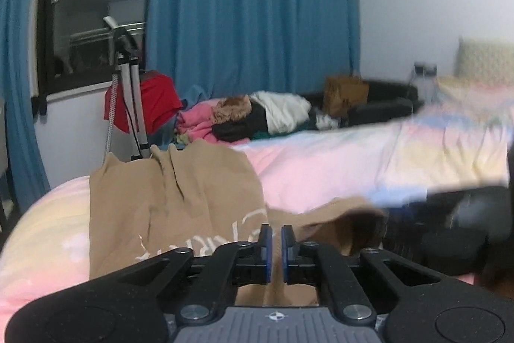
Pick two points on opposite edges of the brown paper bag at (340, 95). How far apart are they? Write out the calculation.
Real span ≈ 30.9 cm
Edge pixels: (324, 94), (367, 99)
Span in pixels = √((367 − 324)² + (99 − 94)²) = 43 px
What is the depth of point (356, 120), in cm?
143.6
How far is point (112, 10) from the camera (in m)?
1.298
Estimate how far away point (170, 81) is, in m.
1.249
